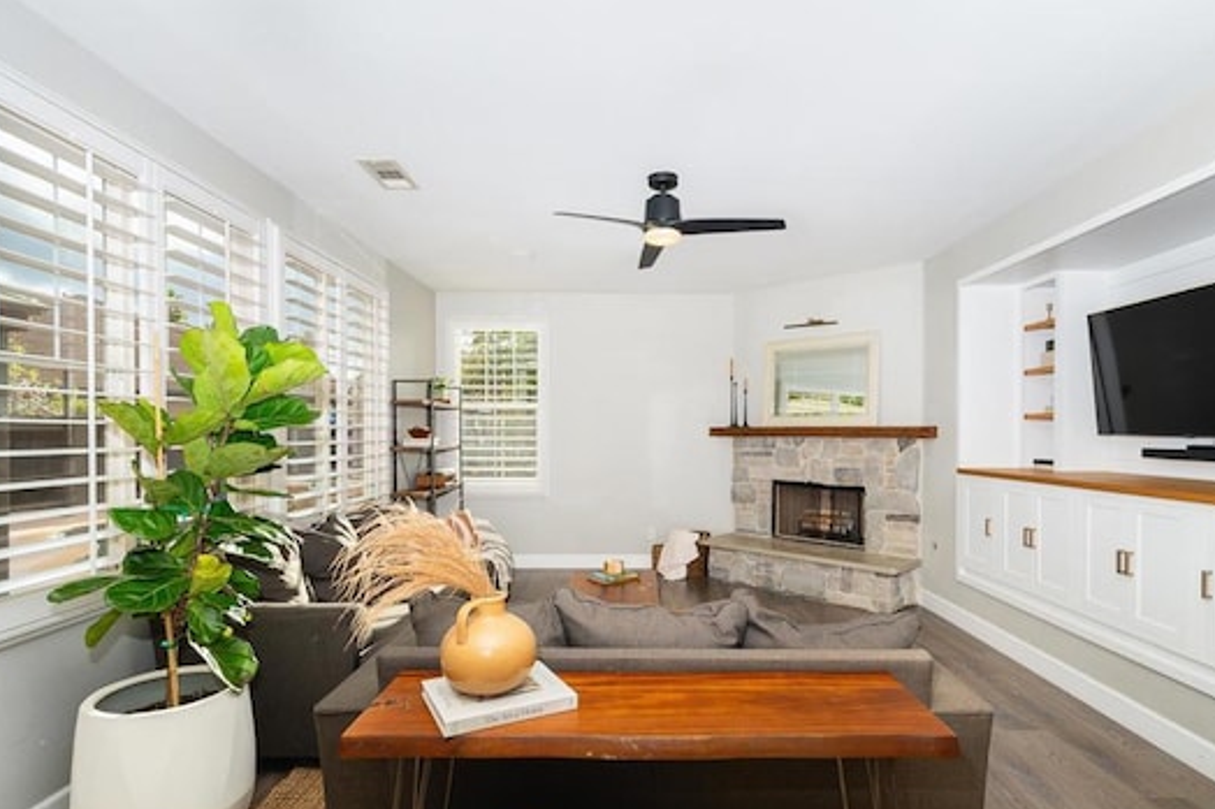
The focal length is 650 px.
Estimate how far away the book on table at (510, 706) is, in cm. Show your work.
Endpoints: (429, 712), (569, 684)
Actual span ≈ 29.9 cm
Apparent span = sqrt((569 - 429)^2 + (712 - 684)^2) = 143 px
Depth = focal length * actual span / apparent span = 650 * 29.9 / 143 = 135.9 cm
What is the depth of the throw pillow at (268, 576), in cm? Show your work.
Endpoints: (230, 558), (299, 539)
Actual span ≈ 29.5 cm
Apparent span = sqrt((299 - 230)^2 + (558 - 539)^2) = 72 px
Depth = focal length * actual span / apparent span = 650 * 29.5 / 72 = 266.3 cm
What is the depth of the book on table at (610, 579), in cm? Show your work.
Endpoints: (587, 579), (640, 579)
Actual span ≈ 34.8 cm
Apparent span = 640 - 587 = 53 px
Depth = focal length * actual span / apparent span = 650 * 34.8 / 53 = 426.8 cm
